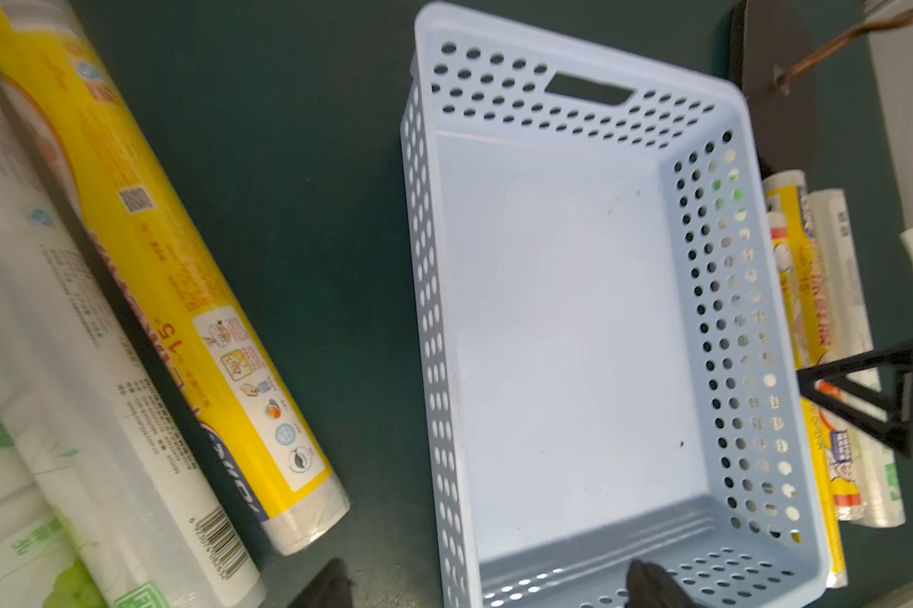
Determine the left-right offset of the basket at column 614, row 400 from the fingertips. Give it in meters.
I'd say 0.091 meters to the right.
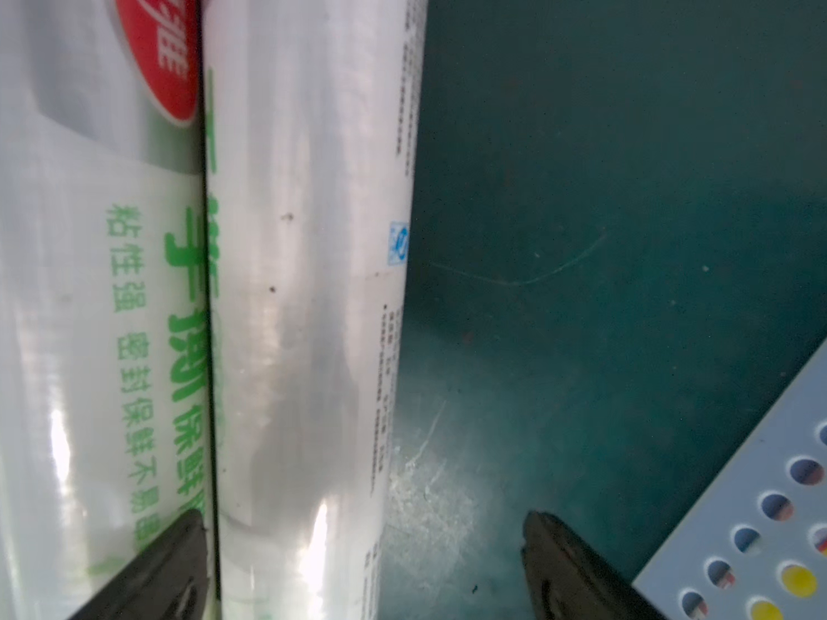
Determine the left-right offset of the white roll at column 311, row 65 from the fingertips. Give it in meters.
I'd say 0.011 meters to the left.
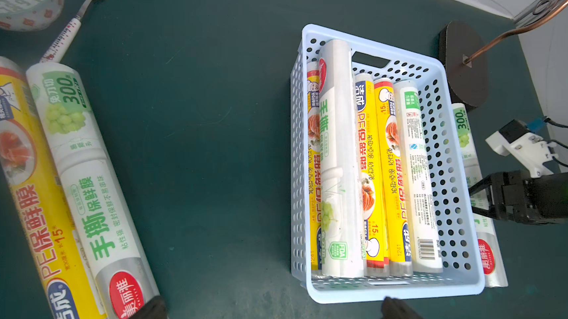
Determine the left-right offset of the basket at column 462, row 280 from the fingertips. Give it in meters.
I'd say 0.256 meters to the right.
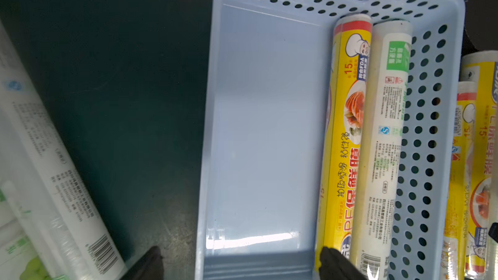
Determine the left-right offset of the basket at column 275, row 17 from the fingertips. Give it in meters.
I'd say 0.036 meters to the right.
